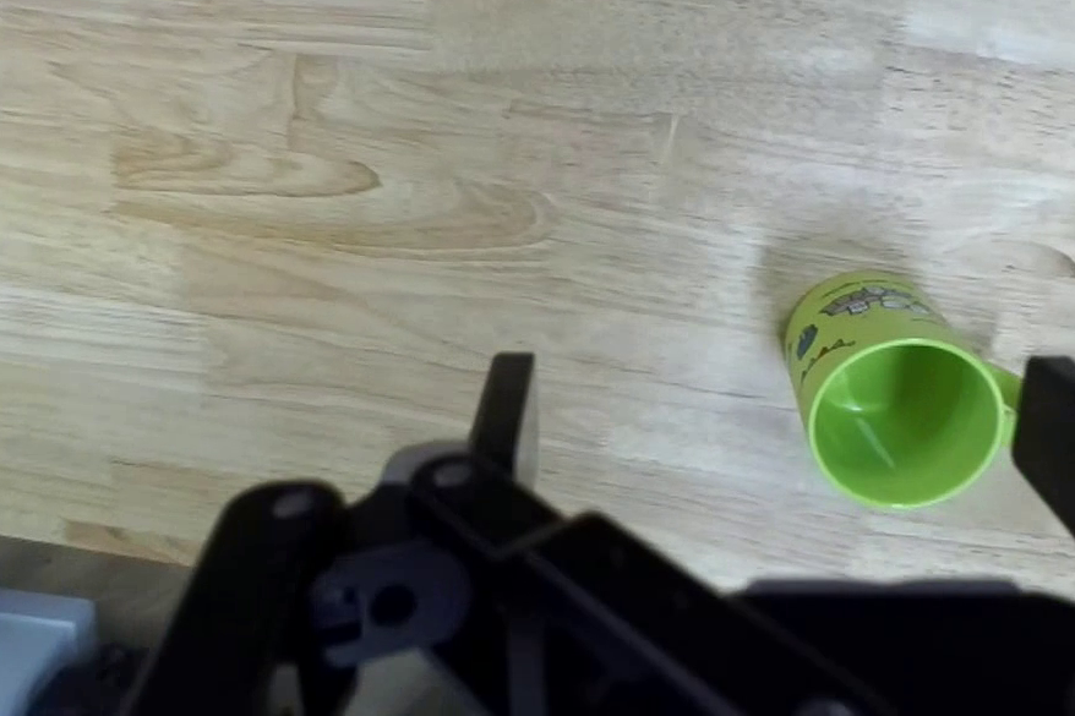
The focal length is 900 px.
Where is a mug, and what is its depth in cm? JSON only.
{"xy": [866, 348], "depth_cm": 38.9}
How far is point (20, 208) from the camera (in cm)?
49.3
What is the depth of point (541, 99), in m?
0.456
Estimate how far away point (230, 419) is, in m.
0.527
